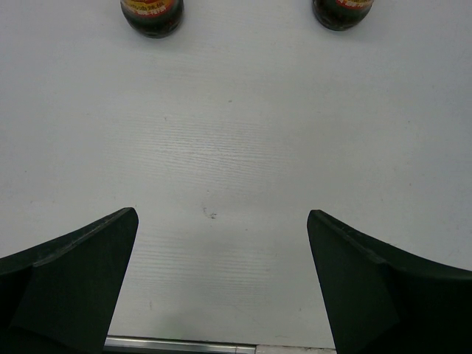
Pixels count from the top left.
Question: need to line the fingers up with the metal strip at column 112, row 342, which way, left or right? Reply in plain English.
Answer: Relative to the gripper, the metal strip at column 112, row 342 is on the left.

